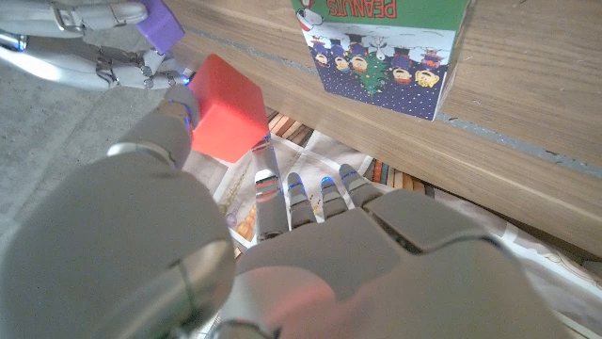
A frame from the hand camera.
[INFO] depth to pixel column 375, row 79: 24 cm
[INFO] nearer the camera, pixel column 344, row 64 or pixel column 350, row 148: pixel column 344, row 64
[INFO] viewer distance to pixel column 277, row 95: 59 cm
